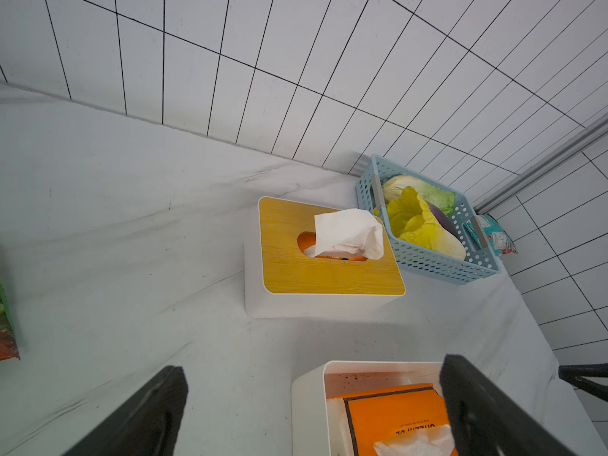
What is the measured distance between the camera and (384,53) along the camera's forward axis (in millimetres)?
446

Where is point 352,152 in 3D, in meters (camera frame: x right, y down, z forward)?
(0.115, -0.165, 0.609)

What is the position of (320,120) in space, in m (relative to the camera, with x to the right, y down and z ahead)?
(0.035, -0.205, 0.527)

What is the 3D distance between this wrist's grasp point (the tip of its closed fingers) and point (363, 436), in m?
0.219

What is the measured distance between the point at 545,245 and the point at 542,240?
0.015 m

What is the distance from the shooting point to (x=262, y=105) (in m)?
0.480

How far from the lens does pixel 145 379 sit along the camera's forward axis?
0.264 meters

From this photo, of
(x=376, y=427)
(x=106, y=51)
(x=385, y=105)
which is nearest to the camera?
(x=376, y=427)

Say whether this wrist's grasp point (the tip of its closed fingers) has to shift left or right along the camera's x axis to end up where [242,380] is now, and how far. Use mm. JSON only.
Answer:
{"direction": "left", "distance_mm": 71}

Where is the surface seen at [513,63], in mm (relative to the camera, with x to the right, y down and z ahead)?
(396, -293, 495)

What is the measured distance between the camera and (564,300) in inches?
25.83

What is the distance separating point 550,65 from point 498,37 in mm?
152

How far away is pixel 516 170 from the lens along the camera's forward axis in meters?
0.753

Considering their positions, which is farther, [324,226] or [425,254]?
[425,254]

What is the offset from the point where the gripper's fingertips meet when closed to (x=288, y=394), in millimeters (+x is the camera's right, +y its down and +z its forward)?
(-18, 144, 223)

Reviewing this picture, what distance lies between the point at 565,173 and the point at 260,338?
86.7 centimetres

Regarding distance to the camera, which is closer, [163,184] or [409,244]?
[163,184]

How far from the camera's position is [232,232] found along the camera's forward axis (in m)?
0.400

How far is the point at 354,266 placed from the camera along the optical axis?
0.345 meters

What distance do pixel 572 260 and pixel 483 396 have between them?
85.2 cm

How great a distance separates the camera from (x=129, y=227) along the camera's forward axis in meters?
0.335

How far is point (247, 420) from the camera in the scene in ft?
0.935

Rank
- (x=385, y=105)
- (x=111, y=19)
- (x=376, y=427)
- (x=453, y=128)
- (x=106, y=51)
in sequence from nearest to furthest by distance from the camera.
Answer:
(x=376, y=427) → (x=111, y=19) → (x=106, y=51) → (x=385, y=105) → (x=453, y=128)

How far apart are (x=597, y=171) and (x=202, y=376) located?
3.089ft

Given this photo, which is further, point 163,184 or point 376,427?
point 163,184

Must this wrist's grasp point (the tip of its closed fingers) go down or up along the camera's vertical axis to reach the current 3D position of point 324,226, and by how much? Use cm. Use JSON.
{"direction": "up", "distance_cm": 5.2}

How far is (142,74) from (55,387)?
40.7cm
